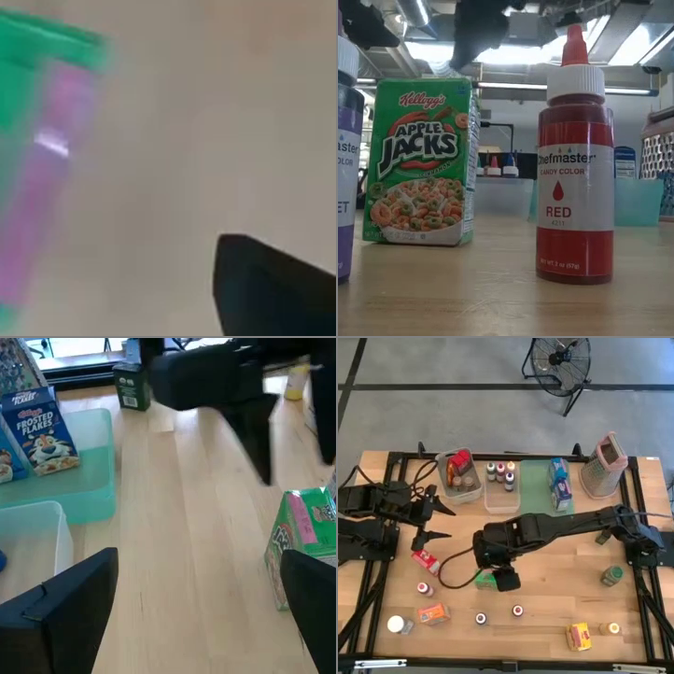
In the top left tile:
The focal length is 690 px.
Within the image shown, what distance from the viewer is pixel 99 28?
275 millimetres

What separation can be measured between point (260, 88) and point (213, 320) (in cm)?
9.3

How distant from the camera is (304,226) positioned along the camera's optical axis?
0.291m

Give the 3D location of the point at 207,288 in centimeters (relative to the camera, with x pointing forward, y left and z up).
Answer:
(28.2, -1.4, -4.7)

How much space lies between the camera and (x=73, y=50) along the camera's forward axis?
0.152 m

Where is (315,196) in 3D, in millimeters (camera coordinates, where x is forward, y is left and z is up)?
(292, -55, -11)

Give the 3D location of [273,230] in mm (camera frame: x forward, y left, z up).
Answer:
(288, -39, -24)

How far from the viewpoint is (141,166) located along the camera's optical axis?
0.277 m

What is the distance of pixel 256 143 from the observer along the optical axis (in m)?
0.288

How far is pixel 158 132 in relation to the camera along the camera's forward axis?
10.99 inches

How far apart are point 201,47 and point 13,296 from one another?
162 mm

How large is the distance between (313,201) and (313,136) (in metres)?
0.025

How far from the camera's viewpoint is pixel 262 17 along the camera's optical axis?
0.290 metres

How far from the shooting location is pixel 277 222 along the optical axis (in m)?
0.289

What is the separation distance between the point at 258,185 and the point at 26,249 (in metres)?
0.154

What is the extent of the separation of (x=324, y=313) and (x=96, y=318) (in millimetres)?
197

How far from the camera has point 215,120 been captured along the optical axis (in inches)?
11.20

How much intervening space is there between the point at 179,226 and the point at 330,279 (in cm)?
18.6
